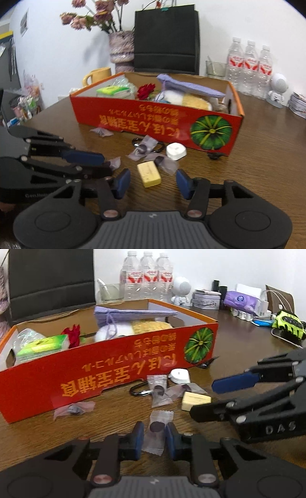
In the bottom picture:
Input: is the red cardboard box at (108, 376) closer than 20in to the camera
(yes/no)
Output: Yes.
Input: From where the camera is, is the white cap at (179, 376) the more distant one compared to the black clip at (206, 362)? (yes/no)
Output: No.
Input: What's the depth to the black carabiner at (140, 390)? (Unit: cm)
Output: It's roughly 22.5cm from the lens.
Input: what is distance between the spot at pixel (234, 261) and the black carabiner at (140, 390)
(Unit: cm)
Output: It's about 91.1cm.
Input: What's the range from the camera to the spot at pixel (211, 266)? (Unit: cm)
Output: About 70.3cm.
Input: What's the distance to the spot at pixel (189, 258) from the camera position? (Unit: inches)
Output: That's 25.2in.
